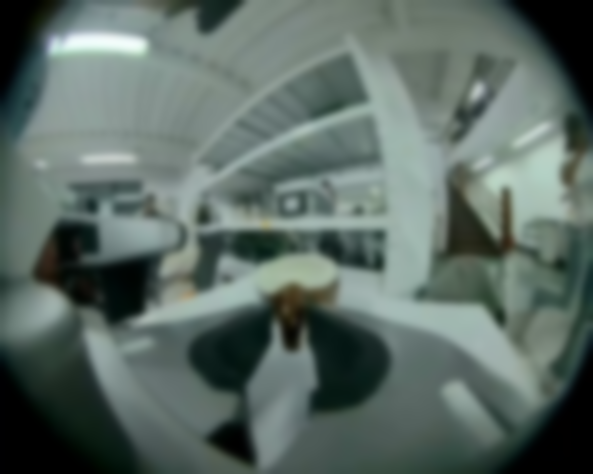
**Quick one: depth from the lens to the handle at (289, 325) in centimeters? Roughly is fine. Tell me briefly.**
Approximately 10 cm.

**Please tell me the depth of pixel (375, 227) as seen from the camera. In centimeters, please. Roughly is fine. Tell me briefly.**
The depth is 42 cm.

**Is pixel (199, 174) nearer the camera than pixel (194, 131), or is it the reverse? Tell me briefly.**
Pixel (194, 131) is nearer the lens.

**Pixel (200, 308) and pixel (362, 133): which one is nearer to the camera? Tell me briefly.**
Looks like pixel (200, 308).

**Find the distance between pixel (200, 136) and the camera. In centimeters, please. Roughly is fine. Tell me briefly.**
The camera is 223 cm from pixel (200, 136).

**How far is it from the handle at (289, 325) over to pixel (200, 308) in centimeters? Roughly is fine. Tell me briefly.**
Close to 17 cm.

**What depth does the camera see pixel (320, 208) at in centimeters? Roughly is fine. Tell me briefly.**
The depth is 78 cm.

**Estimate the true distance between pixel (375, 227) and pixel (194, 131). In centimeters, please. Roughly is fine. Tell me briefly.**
About 339 cm apart.

